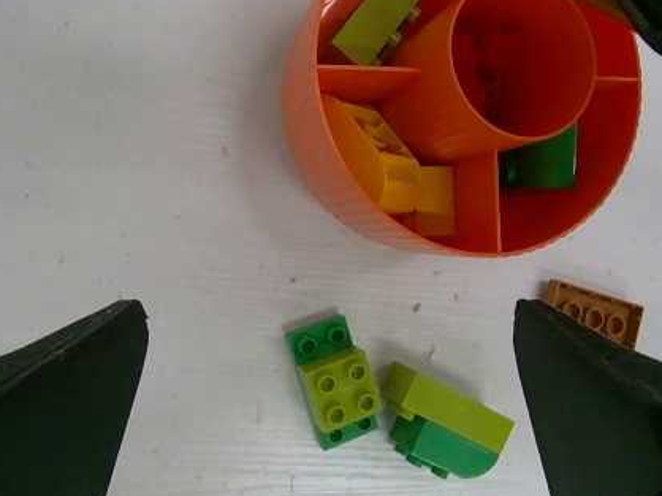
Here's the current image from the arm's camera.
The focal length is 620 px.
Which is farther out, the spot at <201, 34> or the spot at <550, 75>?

the spot at <201, 34>

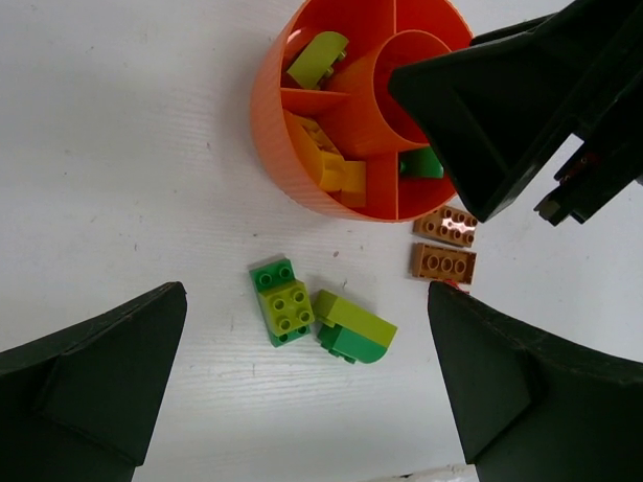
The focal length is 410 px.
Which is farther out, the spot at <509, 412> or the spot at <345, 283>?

the spot at <345, 283>

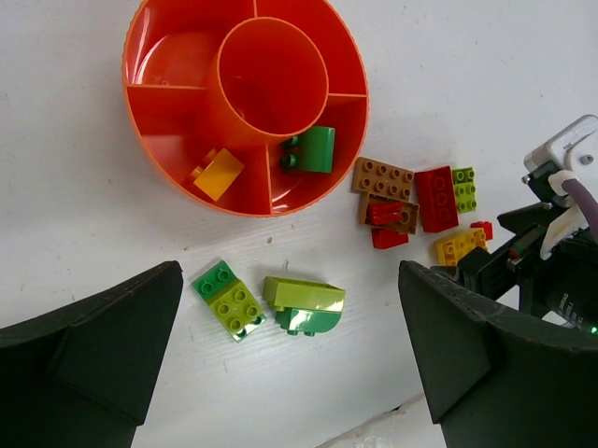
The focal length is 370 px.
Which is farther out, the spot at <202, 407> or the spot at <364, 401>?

the spot at <364, 401>

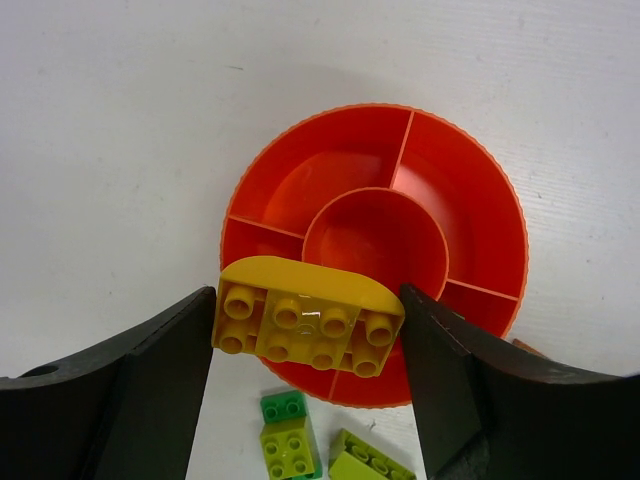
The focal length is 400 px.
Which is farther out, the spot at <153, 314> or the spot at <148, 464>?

the spot at <153, 314>

